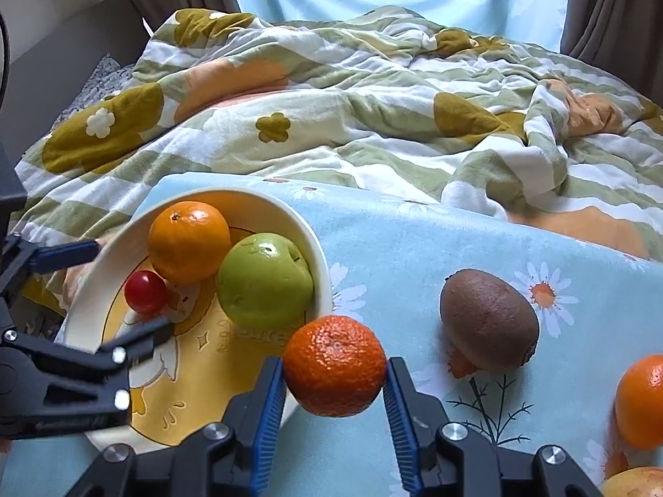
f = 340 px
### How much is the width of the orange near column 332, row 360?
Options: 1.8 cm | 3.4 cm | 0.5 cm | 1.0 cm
3.4 cm

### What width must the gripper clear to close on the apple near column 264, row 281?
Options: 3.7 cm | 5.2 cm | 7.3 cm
5.2 cm

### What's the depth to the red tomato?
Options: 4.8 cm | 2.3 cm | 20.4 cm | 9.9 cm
20.4 cm

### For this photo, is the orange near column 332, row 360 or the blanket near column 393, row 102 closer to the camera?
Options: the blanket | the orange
the orange

